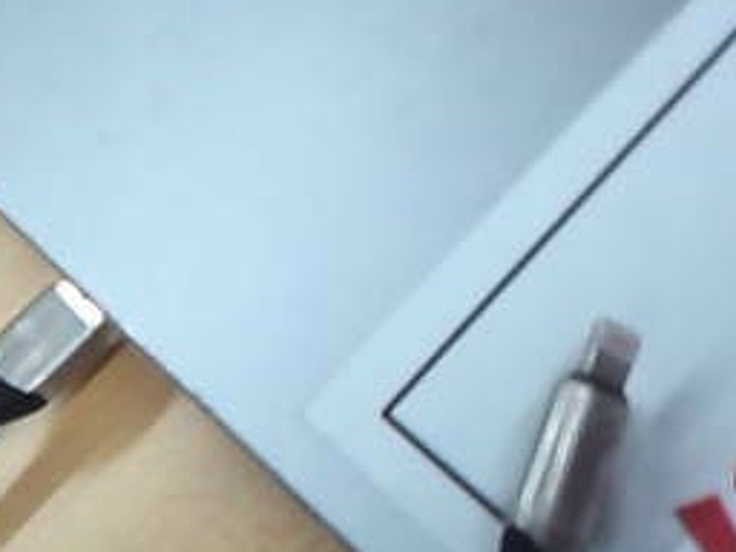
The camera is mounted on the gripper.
The camera depth at point 556,314 is 16.2 centimeters.
Ranking point 484,18 and point 619,447 by depth, the farther comes out as point 484,18.
The range from the camera to point 585,271 is 16.3 centimeters.
In the depth comparison of point 720,418 and point 153,142, the closer one is point 720,418.
From the viewpoint of this photo, point 159,179 is 19.0 centimeters away.
distance from point 585,271 to point 484,18 is roughly 4.3 centimeters
